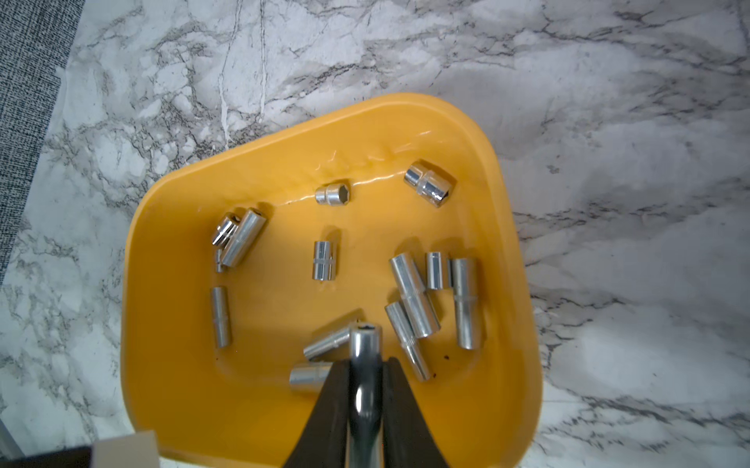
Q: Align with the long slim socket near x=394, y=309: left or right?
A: Right
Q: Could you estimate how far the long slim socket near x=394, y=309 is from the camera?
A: 6.6 inches
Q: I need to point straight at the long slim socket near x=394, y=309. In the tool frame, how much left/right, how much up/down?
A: 0.6 inches to the right / 1.2 inches down
